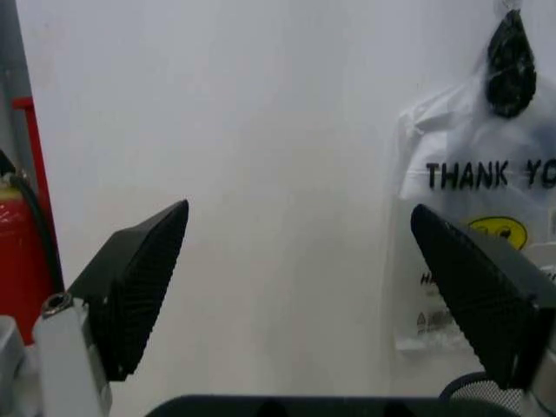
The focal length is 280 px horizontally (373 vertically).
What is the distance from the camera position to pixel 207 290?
55.4 centimetres

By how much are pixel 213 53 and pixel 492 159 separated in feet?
1.549

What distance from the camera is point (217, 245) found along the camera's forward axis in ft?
1.761

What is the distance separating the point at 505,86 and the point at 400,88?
0.489ft

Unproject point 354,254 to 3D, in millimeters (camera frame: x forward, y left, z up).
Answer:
(517, -140, -59)

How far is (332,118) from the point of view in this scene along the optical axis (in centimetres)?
48.1

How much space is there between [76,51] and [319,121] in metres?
0.441

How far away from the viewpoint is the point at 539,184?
45.3cm

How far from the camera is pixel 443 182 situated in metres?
0.451

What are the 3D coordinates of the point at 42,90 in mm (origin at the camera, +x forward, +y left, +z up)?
(514, 434, 166)

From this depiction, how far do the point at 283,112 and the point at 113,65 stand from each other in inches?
12.14

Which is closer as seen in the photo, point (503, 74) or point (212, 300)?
point (503, 74)

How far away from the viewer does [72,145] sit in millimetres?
527

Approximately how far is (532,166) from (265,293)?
1.544 ft

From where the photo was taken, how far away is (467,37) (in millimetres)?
444

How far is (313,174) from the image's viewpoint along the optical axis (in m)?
0.499

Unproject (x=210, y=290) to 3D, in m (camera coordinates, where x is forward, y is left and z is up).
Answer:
(0.553, 0.132, -0.116)

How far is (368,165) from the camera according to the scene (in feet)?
1.604

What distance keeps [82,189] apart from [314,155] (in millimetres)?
445
